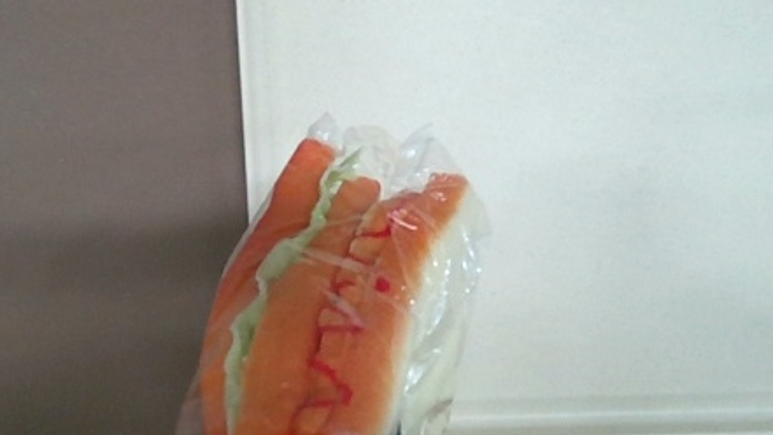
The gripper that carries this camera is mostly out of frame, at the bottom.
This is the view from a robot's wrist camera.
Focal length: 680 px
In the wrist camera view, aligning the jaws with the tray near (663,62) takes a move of fifteen centimetres right and nine centimetres up.
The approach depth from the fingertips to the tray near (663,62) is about seventeen centimetres.
